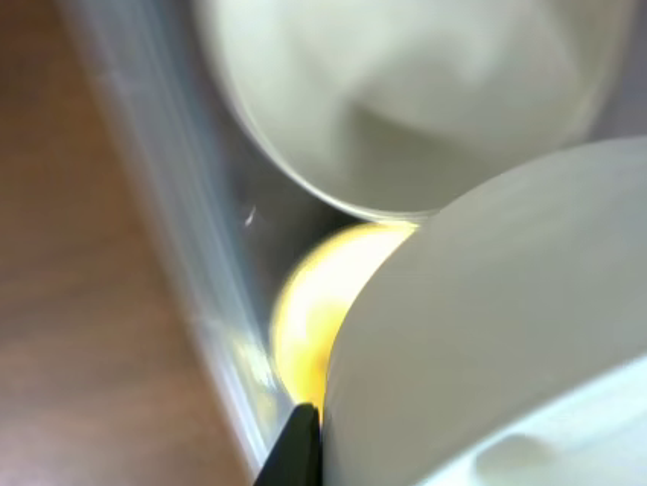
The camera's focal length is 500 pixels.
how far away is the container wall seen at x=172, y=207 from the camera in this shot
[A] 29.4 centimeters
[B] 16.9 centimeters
[A] 29.4 centimeters
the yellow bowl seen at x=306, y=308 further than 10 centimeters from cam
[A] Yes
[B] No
[A] Yes
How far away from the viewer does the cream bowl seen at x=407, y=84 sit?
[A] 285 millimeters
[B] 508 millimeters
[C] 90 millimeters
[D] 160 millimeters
[A] 285 millimeters
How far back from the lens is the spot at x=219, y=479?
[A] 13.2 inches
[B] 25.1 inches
[A] 13.2 inches
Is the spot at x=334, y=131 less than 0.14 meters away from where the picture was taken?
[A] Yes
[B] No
[B] No
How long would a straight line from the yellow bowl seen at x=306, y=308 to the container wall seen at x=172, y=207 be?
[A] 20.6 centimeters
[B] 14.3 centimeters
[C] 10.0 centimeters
[C] 10.0 centimeters
